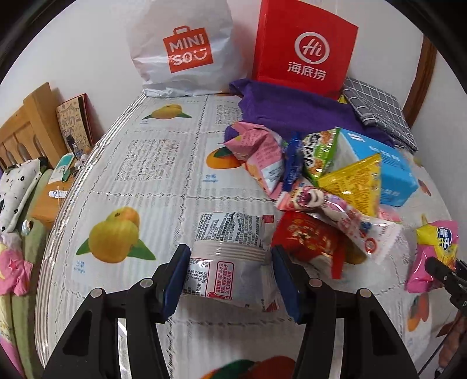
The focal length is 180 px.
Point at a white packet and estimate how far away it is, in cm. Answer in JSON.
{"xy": [231, 266], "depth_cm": 9.5}
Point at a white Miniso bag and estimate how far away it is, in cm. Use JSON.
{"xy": [184, 52], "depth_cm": 25.5}
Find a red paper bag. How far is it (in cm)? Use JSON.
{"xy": [284, 58], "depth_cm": 29.0}
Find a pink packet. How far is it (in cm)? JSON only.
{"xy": [256, 145], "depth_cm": 17.4}
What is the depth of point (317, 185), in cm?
16.7
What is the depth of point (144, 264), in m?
0.134
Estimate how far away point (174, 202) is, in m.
0.176
